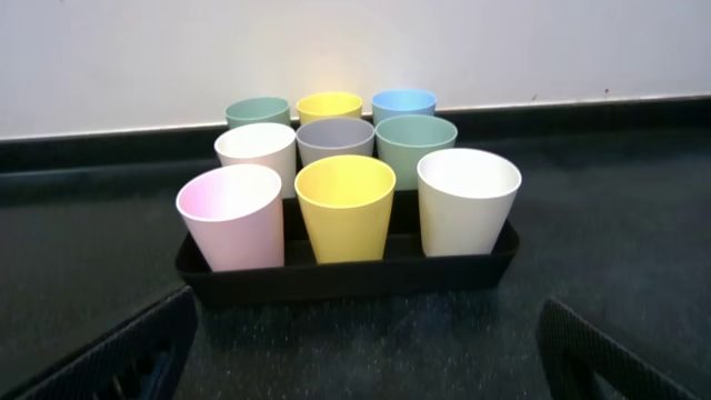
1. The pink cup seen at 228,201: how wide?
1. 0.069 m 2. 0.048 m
1.
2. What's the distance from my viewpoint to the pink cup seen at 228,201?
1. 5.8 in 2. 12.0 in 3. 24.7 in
2.
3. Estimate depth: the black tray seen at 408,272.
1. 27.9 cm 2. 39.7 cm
1.
